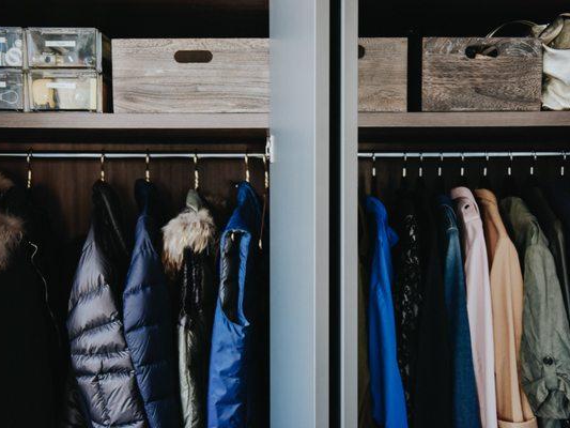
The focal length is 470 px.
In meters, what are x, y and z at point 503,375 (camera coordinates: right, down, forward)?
(0.51, 0.38, 1.11)

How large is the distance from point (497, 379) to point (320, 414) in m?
0.76

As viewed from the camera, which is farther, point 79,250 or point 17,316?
point 79,250

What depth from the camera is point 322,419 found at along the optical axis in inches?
20.9

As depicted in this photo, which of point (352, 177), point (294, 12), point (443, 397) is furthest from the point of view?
point (443, 397)

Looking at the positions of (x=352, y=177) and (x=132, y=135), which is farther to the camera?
(x=132, y=135)

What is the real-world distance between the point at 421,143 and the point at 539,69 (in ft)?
1.27

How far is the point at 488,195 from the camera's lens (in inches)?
47.3

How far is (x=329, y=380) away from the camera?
60cm

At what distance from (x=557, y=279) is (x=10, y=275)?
129 centimetres

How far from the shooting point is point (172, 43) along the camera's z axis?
3.77 feet

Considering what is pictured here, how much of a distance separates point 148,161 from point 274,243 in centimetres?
55

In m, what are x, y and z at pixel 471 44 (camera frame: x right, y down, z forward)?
(0.45, -0.41, 1.14)

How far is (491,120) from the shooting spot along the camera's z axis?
3.69ft

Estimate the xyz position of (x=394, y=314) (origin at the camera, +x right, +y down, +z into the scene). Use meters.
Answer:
(0.25, 0.23, 1.06)

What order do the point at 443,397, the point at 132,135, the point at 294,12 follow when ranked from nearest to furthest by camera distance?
the point at 294,12, the point at 443,397, the point at 132,135

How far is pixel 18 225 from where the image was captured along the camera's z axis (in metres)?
1.13

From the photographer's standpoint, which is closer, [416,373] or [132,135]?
[416,373]

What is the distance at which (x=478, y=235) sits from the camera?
1.11 m

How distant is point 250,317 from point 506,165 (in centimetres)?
95

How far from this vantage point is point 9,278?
1.08 meters

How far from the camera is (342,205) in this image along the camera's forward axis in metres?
0.55

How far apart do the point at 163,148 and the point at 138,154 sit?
0.28 ft
